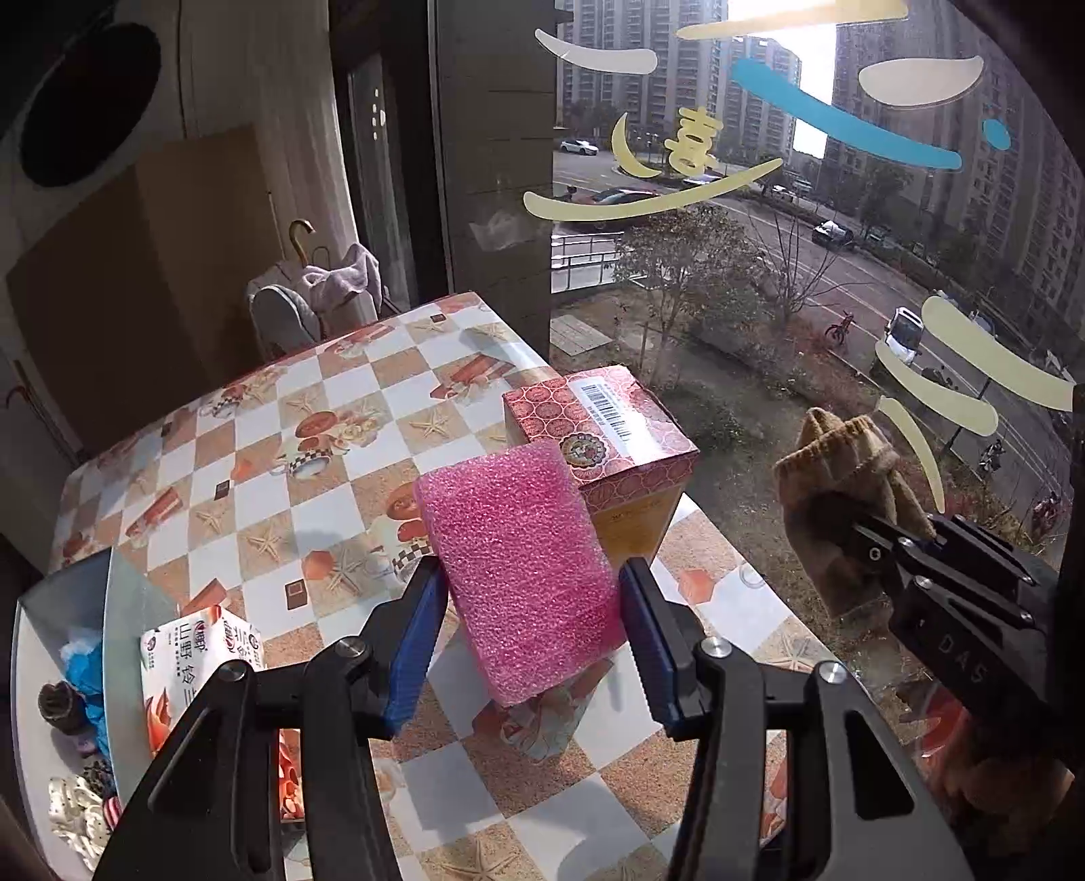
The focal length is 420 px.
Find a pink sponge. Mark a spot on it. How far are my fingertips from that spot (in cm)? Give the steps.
Where the fingertips would meet: pixel (531, 571), depth ≈ 13.1 cm
Pink sponge: pixel (518, 575), depth ≈ 11.0 cm
Ahead = object depth − fingertip depth = 11.0 − 13.1 = -2.1 cm
Right of the fingertips ≈ -0.3 cm
Down from the fingertips ≈ -0.4 cm
Distance = √(ahead² + right² + down²) = √((-2.1)² + (-0.3)² + (-0.4)²) = 2.2 cm
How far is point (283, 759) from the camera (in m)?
0.187
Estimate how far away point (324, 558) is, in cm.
31.6
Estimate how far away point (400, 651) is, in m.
0.078
